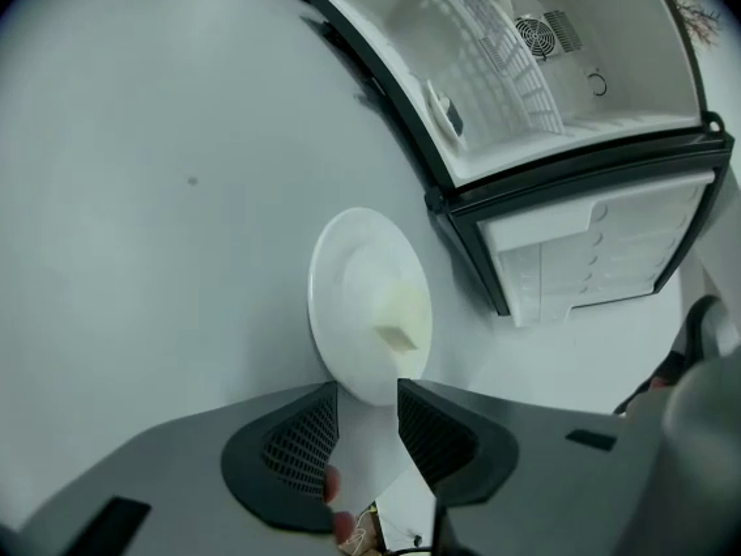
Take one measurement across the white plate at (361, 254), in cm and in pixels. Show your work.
Actual span: about 14.8 cm
Edge pixels: (369, 209), (369, 402)
Span in the image = 402 - 209 = 193 px
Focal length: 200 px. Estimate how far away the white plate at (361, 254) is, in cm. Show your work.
Depth = focal length * actual span / span in the image = 200 * 14.8 / 193 = 15.3 cm
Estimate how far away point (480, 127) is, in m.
0.317
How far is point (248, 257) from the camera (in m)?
0.094
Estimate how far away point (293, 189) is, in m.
0.120
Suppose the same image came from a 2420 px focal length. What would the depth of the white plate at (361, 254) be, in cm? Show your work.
Depth = focal length * actual span / span in the image = 2420 * 14.8 / 193 = 185.6 cm
